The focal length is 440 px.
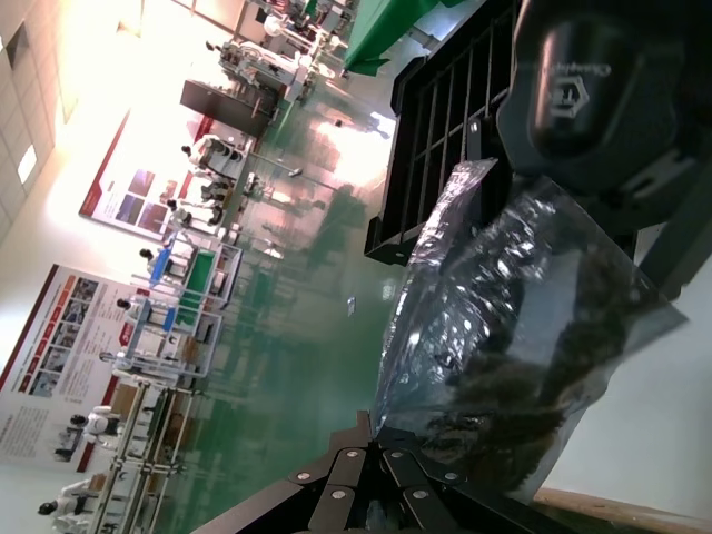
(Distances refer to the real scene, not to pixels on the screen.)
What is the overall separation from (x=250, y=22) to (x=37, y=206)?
4311mm

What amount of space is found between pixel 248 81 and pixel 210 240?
2.469 m

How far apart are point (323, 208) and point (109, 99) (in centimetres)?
527.6

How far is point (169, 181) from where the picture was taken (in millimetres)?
7350

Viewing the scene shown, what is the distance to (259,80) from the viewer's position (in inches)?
261.12

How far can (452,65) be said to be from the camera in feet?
2.111

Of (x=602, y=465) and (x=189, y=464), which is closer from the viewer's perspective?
(x=602, y=465)

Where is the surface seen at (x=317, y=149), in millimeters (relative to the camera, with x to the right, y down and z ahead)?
(-408, -1325, 5025)

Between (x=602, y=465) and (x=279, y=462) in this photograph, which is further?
(x=279, y=462)

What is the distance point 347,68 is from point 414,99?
4.264 feet

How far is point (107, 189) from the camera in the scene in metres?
6.988

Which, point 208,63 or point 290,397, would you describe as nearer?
point 290,397

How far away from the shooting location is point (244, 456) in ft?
13.099

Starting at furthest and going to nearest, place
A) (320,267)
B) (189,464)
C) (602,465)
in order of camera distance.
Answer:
1. (189,464)
2. (320,267)
3. (602,465)

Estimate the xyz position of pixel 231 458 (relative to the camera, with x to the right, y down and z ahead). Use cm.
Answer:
(-119.6, 191.6, 428.6)

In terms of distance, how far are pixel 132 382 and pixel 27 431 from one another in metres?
1.542

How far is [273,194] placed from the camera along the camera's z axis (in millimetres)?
6377

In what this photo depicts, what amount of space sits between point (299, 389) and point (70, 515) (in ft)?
14.643

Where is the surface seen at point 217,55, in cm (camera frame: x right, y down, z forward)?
(-216.9, -335.7, 693.5)

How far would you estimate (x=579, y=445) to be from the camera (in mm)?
422

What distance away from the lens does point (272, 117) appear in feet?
25.036

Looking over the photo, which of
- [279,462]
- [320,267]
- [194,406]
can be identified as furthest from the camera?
[194,406]

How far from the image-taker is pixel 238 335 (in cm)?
564.5
